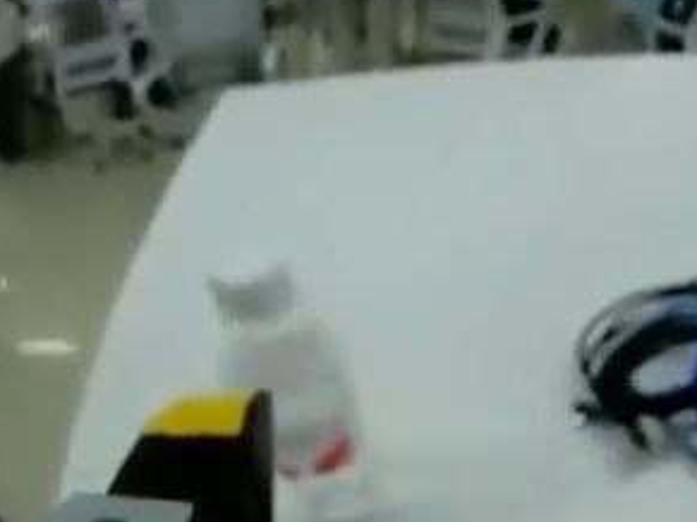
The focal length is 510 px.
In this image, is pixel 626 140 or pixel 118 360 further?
pixel 626 140

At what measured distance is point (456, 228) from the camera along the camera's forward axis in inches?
19.48

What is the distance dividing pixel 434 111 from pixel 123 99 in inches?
95.44

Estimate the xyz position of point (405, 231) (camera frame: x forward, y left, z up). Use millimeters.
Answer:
(505, -57, 30)

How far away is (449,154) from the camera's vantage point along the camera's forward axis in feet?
2.070

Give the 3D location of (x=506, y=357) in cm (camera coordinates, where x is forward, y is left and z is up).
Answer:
(35.6, -11.2, -7.3)

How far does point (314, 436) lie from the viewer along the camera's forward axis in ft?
0.714

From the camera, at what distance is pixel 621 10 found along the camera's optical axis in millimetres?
2369

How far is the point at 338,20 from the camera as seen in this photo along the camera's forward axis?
8.195ft

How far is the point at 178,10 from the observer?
6.757ft

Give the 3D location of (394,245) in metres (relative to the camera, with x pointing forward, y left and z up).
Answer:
(0.489, -0.044, 0.015)

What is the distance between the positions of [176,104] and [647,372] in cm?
231.7

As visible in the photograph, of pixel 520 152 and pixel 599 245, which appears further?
pixel 520 152

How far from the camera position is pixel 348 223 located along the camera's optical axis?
0.530m

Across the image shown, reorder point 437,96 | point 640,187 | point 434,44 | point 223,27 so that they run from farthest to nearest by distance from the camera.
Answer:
point 434,44
point 223,27
point 437,96
point 640,187

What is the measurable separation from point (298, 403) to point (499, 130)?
22.61 inches

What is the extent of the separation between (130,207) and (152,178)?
25.3 centimetres

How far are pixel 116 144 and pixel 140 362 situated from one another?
2.756 m

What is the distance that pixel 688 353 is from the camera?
305 millimetres

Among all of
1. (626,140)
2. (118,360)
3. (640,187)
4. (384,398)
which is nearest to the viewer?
(384,398)

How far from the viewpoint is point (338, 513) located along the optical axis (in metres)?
0.268

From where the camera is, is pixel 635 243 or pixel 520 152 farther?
pixel 520 152

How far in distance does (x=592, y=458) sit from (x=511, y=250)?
0.226 meters
